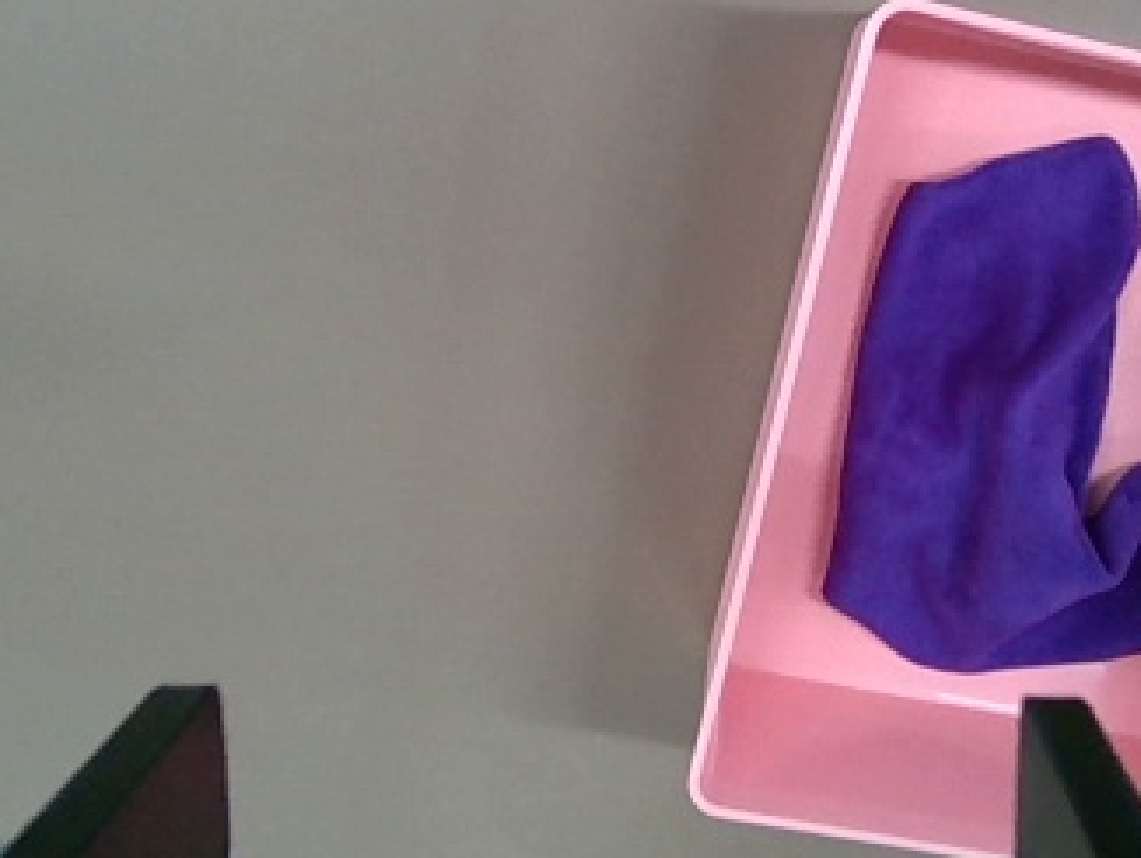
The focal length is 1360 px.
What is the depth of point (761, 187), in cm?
57.6
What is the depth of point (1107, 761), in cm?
13.2
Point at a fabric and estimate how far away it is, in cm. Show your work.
Position in the image: (971, 558)
Edge pixels: (928, 184), (1049, 659)
Size in the image = √((1049 - 928)² + (659 - 184)²) = 490 px
Physical size ≈ 22.1 cm
Distance = focal length · physical size / size in the image = 1360 · 22.1 / 490 = 61.3 cm
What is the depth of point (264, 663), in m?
0.617
